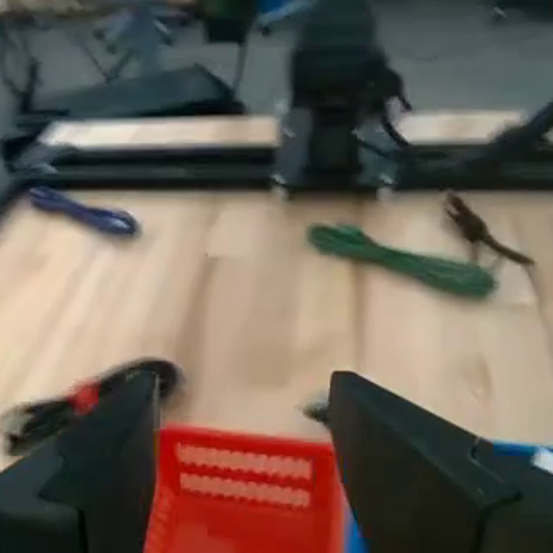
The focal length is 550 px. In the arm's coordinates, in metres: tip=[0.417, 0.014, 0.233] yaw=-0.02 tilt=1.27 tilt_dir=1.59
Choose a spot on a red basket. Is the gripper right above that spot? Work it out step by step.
Red basket: at (237, 504)
Where the gripper would land: below the picture
Error right in the picture ≈ -0.011 m
Error up in the picture ≈ 0.119 m
Picture right, in the arm's axes = (cos(yaw), sin(yaw)) = (cos(-0.02), sin(-0.02)) = (1.000, -0.020)
Picture up, in the arm's axes = (-sin(yaw), cos(yaw)) = (0.020, 1.000)
Move = error right × picture right + error up × picture up = -0.011 × (1.000, -0.020) + 0.119 × (0.020, 1.000) = (-0.009, 0.119) m
Goal = tip + move = (0.417, 0.014) + (-0.009, 0.119) = (0.408, 0.133) m
Length of the move = √((-0.009)² + 0.119²) = 0.119 m
Lined up (within 0.02 m)? 0.119 ≥ 0.02, so no
